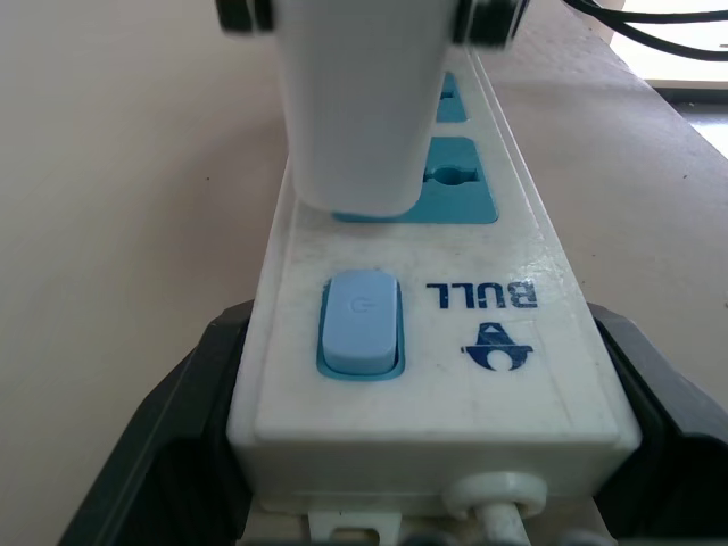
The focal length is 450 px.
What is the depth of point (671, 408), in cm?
6.1
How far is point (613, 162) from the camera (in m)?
0.169
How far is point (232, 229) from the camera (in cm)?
13.8
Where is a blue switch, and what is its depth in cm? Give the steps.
Pixel: (360, 329)
Edge pixels: (323, 320), (397, 325)
Span in the image = √((397 − 323)² + (325 − 320)²) = 74 px
Physical span ≈ 1.1 cm
Depth = focal length × physical span ÷ span in the image = 450 × 1.1 ÷ 74 = 6.7 cm
